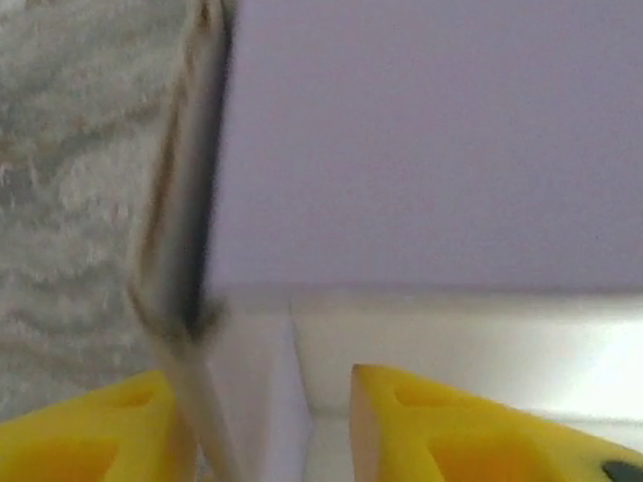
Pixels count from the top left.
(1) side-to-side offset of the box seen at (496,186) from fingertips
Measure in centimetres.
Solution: 1.9 cm right
